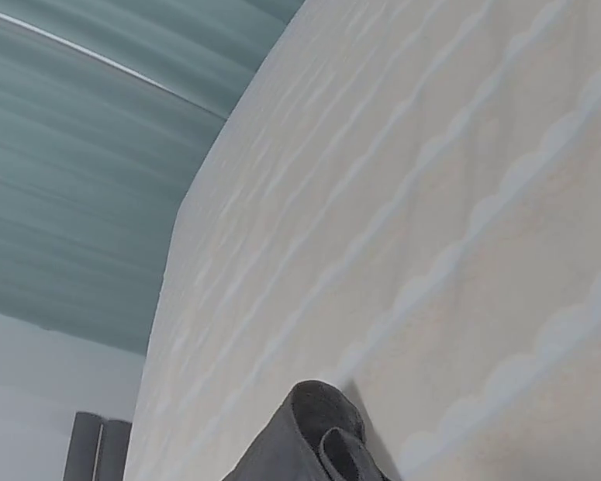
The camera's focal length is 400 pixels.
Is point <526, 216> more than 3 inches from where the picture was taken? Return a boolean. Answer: true
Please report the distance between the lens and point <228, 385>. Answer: ~15.5 inches
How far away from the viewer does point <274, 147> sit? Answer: ~23.5 inches
